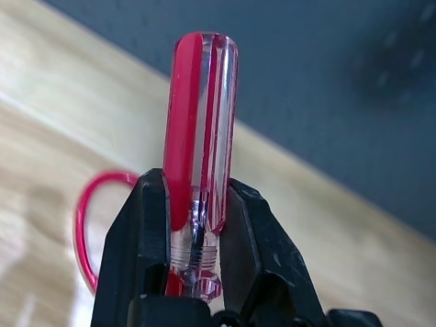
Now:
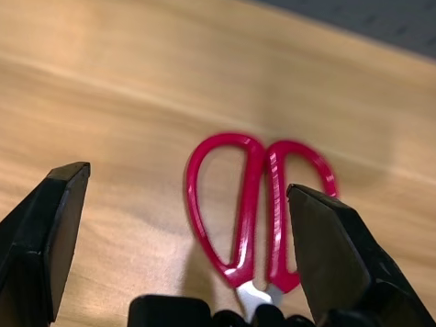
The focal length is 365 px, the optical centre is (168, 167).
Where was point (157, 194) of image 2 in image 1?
[52, 207]
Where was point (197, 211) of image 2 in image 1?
[82, 230]
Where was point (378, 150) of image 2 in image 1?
hidden
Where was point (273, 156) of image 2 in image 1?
hidden
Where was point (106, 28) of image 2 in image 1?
[45, 69]
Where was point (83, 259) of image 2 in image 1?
out of view
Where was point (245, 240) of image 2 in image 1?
hidden
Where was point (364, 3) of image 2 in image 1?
[246, 102]
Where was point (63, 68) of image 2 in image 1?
[0, 91]
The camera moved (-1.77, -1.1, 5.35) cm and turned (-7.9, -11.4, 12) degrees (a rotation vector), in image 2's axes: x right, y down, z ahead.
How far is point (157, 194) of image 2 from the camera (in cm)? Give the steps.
Same point in image 1: (52, 207)
Lens distortion: small
Corrected for the turn = (52, 207) rotated by (7.9, 11.4, -12) degrees = (133, 171)
Disparity in x = 133 - 157 = -24 px
Pixels from centre = 133 - 168 = -35 px
Depth = (focal length * move right - pixels from centre * move ahead) / disparity = (365 * (-1.77) - (-35) * 5.35) / (-24) = (-646.05 - (-187.25)) / (-24) = -458.8 / (-24) = 19.1 cm
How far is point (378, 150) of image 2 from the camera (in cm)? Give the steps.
Same point in image 1: hidden, so can't triangulate
Estimated depth: about 20.9 cm
